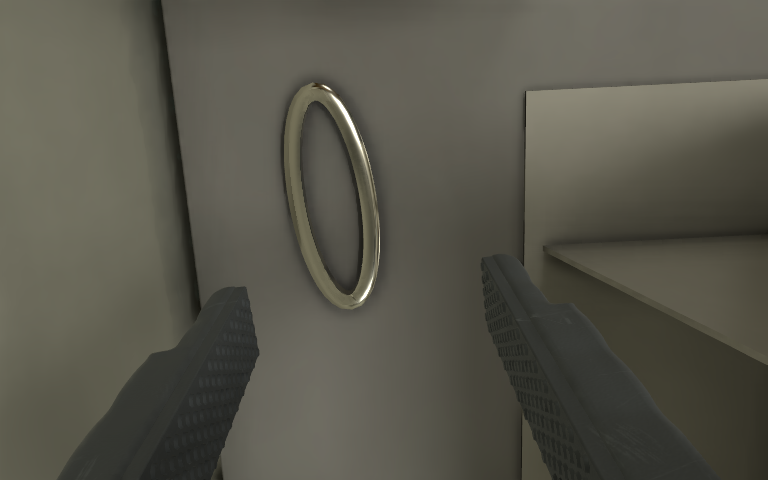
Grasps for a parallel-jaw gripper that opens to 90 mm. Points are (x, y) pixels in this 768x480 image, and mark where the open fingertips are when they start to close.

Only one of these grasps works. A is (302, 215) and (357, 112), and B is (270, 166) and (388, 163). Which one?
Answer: B

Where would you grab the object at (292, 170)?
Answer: [[270, 205], [397, 191]]

